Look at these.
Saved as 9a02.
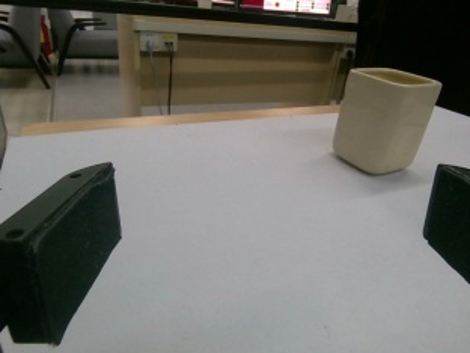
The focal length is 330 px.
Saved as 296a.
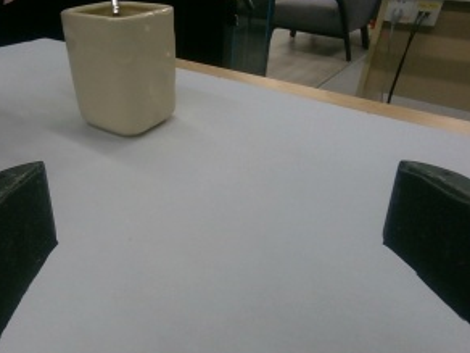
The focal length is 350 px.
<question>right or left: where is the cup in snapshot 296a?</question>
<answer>left</answer>
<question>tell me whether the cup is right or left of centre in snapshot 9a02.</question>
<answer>right</answer>
